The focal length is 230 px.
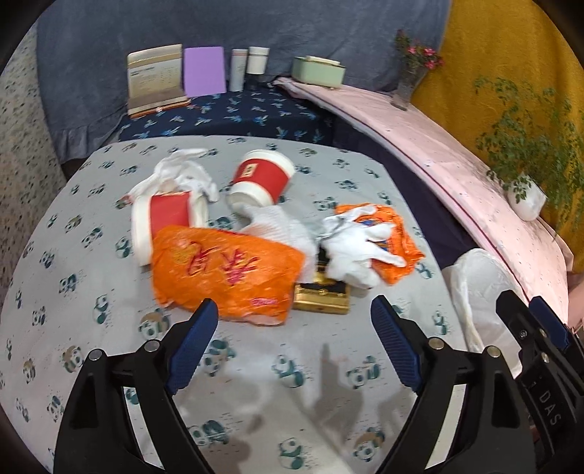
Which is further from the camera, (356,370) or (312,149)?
(312,149)

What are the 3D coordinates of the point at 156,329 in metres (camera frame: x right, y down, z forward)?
(-0.128, 0.087, 0.170)

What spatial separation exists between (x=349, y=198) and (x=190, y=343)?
0.311 m

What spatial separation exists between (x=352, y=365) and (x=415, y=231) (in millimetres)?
242

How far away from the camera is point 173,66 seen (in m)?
0.558

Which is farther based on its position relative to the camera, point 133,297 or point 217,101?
point 217,101

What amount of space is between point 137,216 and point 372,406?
0.304 metres

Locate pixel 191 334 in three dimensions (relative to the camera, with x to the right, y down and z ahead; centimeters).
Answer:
(-4.2, 4.1, 8.1)

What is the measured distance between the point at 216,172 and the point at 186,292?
0.721ft

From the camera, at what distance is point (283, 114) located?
2.095ft

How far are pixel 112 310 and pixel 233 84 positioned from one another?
0.906 meters

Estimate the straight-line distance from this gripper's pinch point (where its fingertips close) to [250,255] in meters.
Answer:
0.081

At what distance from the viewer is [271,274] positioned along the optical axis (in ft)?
0.649

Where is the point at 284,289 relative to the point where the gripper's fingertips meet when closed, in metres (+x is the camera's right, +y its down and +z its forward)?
(-0.007, 0.013, 0.069)

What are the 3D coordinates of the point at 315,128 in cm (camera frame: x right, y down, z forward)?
(8.0, -38.2, 72.6)

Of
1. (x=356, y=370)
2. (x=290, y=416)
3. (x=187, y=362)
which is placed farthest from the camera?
(x=356, y=370)

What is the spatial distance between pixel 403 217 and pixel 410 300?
15.6 centimetres

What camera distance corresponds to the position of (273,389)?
0.159 metres

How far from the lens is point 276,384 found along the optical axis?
0.534 ft

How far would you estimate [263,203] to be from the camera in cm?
26.9

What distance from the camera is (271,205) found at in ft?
0.930

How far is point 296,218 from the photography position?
0.963ft

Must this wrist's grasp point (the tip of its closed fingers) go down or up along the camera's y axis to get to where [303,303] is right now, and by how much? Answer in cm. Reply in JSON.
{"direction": "down", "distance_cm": 2.8}

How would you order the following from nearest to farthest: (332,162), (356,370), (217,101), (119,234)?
(356,370) < (119,234) < (332,162) < (217,101)

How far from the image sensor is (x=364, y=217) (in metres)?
0.276

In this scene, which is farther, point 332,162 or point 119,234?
point 332,162

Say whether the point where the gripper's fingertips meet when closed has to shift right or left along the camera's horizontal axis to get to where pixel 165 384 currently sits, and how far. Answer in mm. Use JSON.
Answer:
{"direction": "left", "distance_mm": 42}
